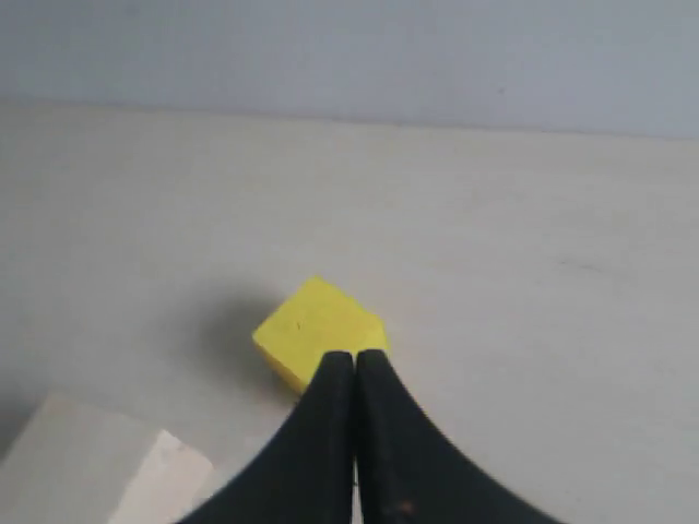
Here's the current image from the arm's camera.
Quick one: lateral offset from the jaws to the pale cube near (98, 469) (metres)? 0.126 left
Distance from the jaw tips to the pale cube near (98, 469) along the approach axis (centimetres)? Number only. 11.8
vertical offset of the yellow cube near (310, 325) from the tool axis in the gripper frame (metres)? 0.094 down
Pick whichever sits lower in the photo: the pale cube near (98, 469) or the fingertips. The pale cube near (98, 469).
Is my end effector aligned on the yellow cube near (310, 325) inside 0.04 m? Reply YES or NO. NO.
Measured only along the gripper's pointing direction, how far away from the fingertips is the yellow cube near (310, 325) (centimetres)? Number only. 19.6
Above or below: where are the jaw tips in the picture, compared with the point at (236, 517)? Above.
